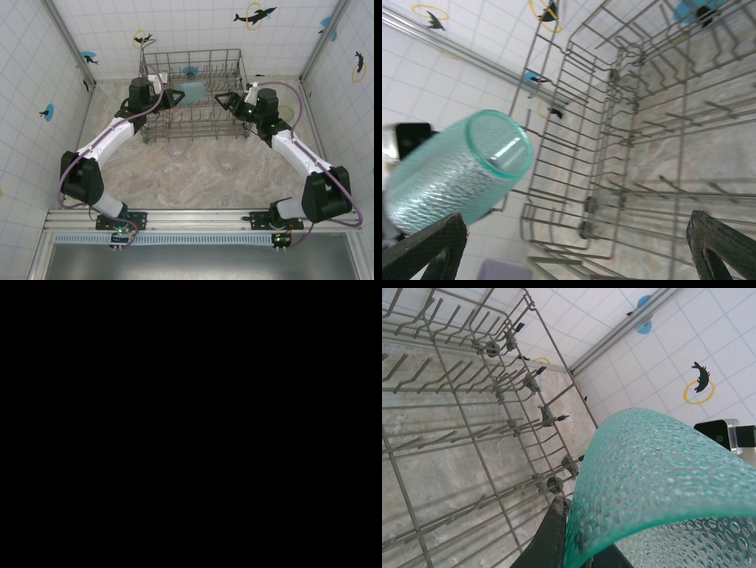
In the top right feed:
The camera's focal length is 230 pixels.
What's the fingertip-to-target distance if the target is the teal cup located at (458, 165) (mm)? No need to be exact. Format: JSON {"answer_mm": 83}
